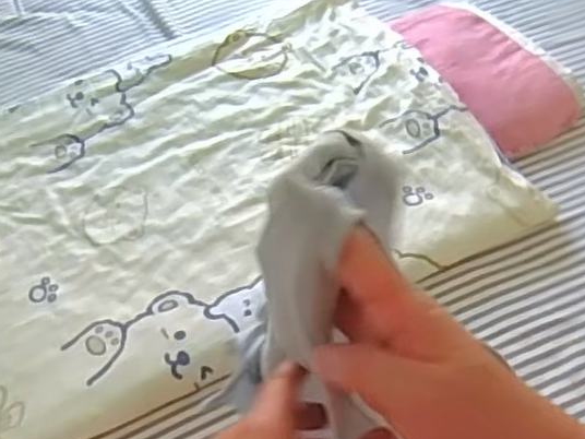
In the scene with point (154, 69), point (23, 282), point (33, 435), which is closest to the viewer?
point (33, 435)

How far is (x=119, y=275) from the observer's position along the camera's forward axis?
1114mm

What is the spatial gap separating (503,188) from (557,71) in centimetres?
30.1

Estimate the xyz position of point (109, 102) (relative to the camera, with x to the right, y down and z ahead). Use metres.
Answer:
(-0.340, -0.218, 1.332)

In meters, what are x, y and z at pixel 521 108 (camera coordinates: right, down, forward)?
(0.385, -0.189, 1.259)

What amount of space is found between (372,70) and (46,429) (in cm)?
79.9

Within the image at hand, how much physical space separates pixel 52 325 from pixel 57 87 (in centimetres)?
52.9

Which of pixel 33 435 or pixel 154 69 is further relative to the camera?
pixel 154 69

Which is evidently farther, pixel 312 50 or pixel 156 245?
pixel 312 50

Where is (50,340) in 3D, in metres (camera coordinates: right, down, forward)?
(-0.350, 0.173, 1.051)

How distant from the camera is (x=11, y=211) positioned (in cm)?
121.7

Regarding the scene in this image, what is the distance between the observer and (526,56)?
4.326 ft

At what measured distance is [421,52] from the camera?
4.309 feet

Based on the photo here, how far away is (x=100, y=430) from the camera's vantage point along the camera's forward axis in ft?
3.252

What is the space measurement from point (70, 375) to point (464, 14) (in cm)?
98.3

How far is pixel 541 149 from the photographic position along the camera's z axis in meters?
1.246

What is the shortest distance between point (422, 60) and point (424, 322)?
3.462 ft

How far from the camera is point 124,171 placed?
125.3 centimetres

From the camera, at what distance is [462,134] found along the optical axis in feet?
3.943

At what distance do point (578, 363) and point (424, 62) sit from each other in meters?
0.566

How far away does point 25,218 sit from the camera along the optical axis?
120.8cm

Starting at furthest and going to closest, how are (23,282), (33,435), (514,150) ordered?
1. (514,150)
2. (23,282)
3. (33,435)

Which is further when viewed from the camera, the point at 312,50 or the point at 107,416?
the point at 312,50
